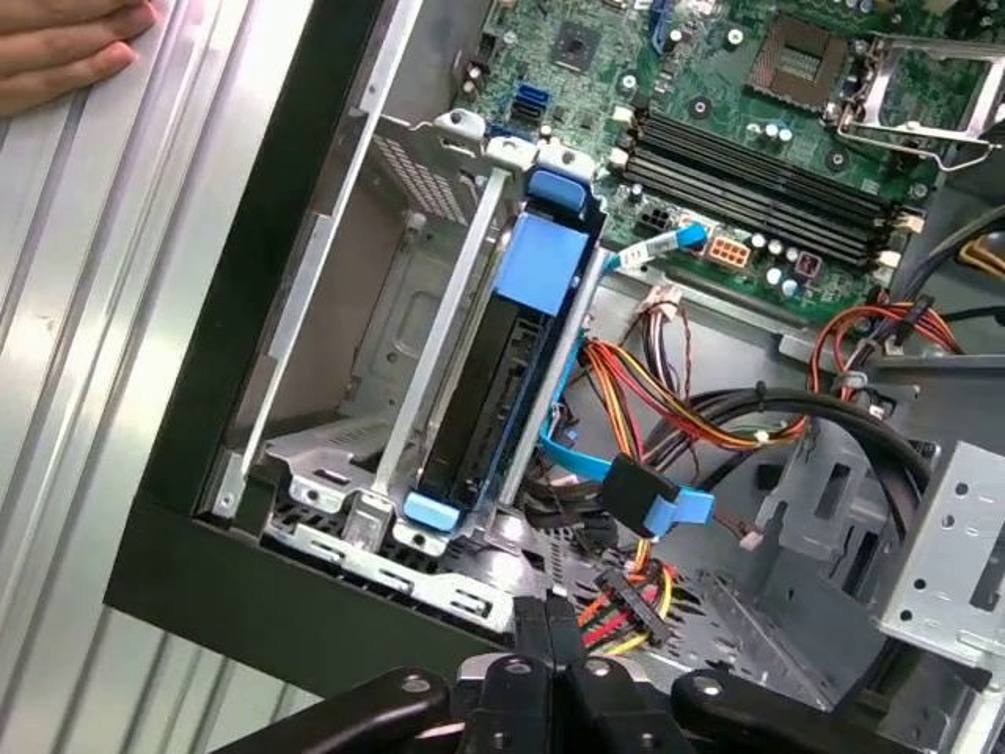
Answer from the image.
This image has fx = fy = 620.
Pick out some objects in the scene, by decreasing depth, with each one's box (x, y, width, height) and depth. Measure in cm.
1. green motherboard: [457, 0, 523, 324], 31.4 cm
2. black RAM slot: [639, 115, 251, 111], 31.4 cm
3. black RAM slot: [625, 151, 250, 116], 31.4 cm
4. silver metal bracket: [829, 35, 176, 138], 31.0 cm
5. silver metal bracket: [757, 423, 111, 138], 28.0 cm
6. black cable bundle: [653, 388, 277, 151], 22.7 cm
7. silver metal bracket: [700, 573, 131, 137], 21.6 cm
8. silver metal bracket: [265, 416, 126, 99], 21.2 cm
9. silver metal bracket: [342, 492, 52, 61], 20.1 cm
10. black RAM slot: [418, 297, 122, 214], 19.4 cm
11. silver metal bracket: [391, 518, 58, 40], 19.1 cm
12. silver metal bracket: [210, 451, 35, 67], 18.5 cm
13. silver metal bracket: [433, 108, 54, 48], 18.5 cm
14. silver metal bracket: [265, 523, 248, 110], 18.1 cm
15. silver metal bracket: [873, 443, 132, 228], 17.9 cm

